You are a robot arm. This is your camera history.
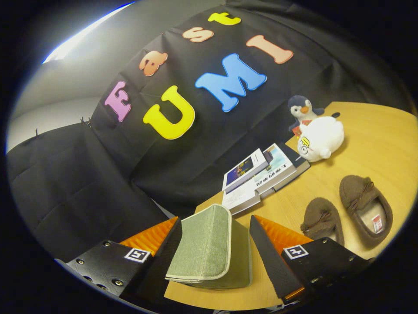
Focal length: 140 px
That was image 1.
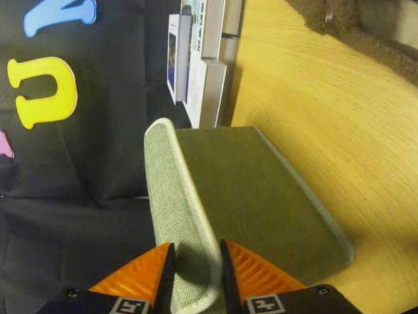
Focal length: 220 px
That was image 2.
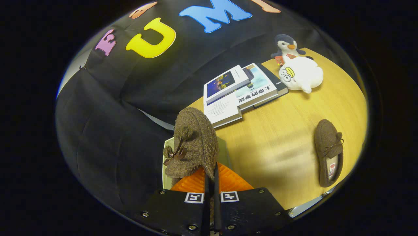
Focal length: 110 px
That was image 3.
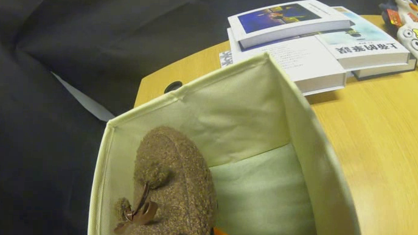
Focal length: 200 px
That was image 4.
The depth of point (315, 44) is 28.3 centimeters.
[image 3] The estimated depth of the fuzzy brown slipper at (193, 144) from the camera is 13.2 centimeters.
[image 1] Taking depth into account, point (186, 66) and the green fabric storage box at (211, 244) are 99.5 centimeters apart.
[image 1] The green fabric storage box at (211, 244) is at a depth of 25.1 centimeters.
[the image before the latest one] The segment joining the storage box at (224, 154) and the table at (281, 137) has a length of 20.8 centimeters.
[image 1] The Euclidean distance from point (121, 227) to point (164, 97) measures 101.6 centimeters.
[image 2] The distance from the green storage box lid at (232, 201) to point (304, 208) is 7.7 centimeters.
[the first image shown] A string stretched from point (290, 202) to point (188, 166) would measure 69.6 centimeters.
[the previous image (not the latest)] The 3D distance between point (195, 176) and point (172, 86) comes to 76.7 centimeters.
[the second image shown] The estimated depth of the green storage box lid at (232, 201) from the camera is 20.0 centimeters.
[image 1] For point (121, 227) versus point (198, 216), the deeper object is point (121, 227).
